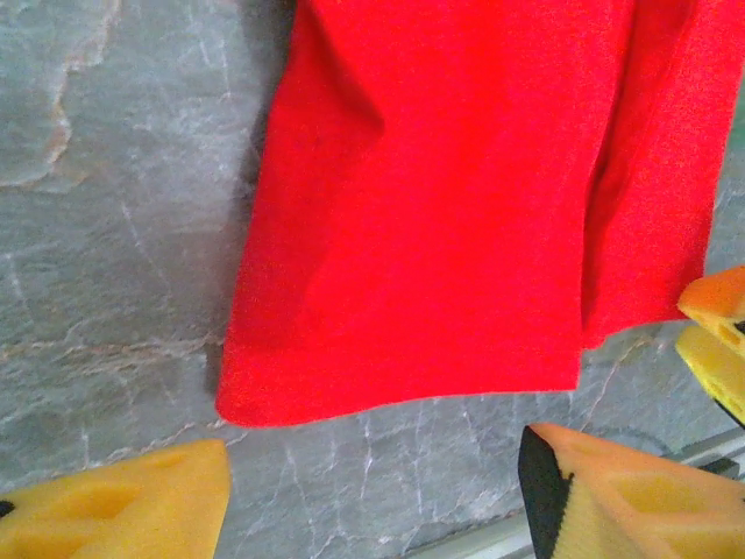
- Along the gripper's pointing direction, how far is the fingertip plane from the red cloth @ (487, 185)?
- 6.3 centimetres in the pointing direction.
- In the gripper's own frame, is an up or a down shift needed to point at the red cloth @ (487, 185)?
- It's up.
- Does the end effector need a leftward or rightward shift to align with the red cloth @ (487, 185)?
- That's right.
